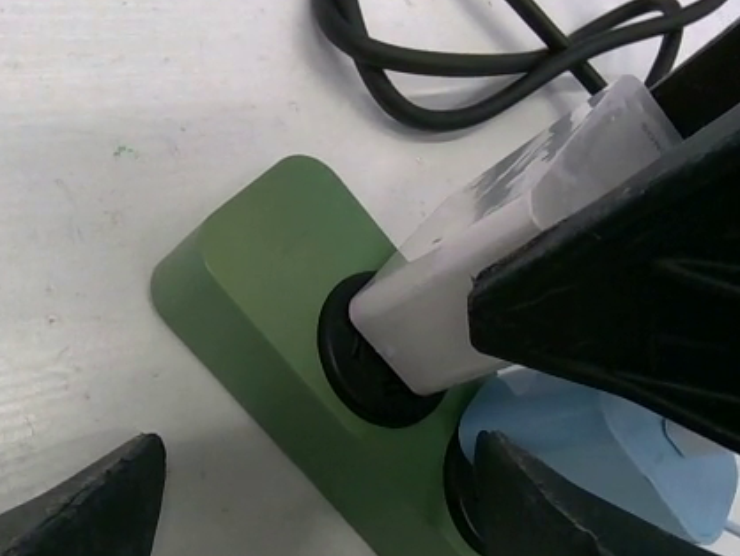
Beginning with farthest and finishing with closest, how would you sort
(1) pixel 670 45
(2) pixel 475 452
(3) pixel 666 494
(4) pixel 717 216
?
1. (1) pixel 670 45
2. (2) pixel 475 452
3. (3) pixel 666 494
4. (4) pixel 717 216

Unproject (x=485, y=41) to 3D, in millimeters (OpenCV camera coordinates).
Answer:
(43, -88, 265)

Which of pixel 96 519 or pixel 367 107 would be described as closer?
pixel 96 519

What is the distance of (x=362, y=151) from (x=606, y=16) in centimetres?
15.5

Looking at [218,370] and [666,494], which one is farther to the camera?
[218,370]

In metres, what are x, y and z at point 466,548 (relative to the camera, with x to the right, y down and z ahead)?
(0.022, 0.062, 0.153)

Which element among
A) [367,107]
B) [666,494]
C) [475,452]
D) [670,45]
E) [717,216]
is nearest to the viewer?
[717,216]

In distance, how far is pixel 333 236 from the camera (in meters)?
0.161

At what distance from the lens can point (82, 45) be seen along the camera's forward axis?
0.564 feet

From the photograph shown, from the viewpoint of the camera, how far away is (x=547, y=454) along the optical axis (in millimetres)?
138

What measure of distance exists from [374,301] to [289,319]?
1.9 centimetres

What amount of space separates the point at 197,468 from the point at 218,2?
5.10 inches

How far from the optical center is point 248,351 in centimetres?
14.7

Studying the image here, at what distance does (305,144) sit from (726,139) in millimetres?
137

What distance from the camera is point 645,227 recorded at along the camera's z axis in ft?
0.302

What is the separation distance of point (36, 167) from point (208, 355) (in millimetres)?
57

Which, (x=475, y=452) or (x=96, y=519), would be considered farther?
(x=475, y=452)

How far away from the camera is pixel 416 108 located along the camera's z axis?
218 mm

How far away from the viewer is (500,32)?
0.272m

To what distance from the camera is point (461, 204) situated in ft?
0.492

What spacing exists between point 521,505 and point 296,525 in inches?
2.77

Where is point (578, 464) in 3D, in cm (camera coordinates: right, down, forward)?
(4.1, 3.7, 13.4)

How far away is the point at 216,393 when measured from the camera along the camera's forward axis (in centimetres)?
16.2
